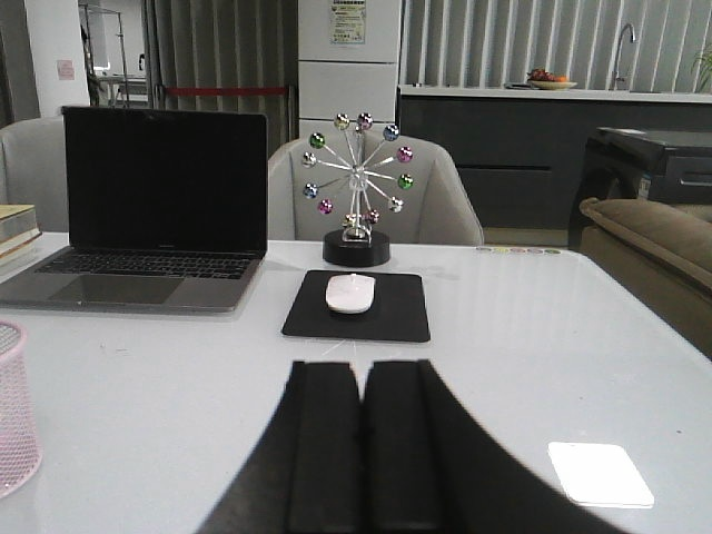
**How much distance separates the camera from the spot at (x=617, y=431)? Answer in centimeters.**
45.7

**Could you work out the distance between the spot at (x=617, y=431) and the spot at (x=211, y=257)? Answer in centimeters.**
57.2

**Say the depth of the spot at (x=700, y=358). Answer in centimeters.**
58.0

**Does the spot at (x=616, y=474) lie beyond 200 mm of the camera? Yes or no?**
Yes

